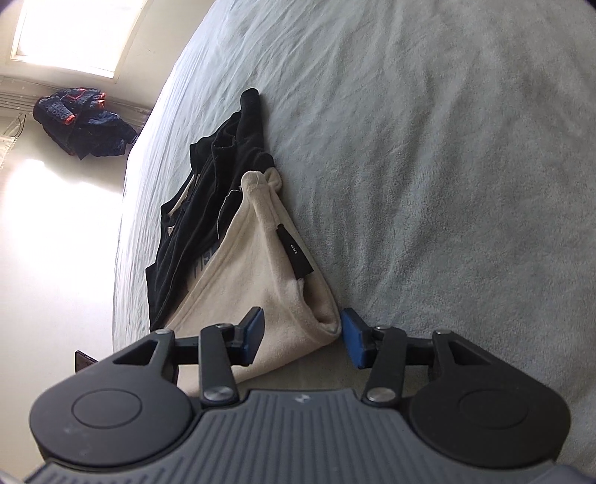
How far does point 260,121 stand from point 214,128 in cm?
15.1

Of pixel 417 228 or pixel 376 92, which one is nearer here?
pixel 417 228

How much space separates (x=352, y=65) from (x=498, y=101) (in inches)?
4.67

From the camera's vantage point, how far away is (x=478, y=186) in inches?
3.91

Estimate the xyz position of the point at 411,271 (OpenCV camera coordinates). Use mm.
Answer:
(51, 11, 121)

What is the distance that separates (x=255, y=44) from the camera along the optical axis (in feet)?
1.029

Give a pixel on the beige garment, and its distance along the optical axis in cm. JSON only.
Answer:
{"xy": [260, 282], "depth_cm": 17.2}

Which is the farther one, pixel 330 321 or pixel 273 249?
pixel 273 249

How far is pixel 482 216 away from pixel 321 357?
105 millimetres

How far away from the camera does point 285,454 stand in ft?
0.130

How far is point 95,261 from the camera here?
1.687m

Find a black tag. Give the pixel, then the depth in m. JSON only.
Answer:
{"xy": [294, 253], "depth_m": 0.150}

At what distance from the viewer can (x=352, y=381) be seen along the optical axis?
123mm

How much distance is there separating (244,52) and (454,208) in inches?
15.83

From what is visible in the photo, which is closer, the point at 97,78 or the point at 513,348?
the point at 513,348

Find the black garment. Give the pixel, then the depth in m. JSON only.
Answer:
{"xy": [209, 201], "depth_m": 0.260}

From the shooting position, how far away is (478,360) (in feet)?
0.209

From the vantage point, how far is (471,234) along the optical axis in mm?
101

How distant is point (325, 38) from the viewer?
201mm

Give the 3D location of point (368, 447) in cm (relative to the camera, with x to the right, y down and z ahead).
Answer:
(1.3, 3.8, 4.1)
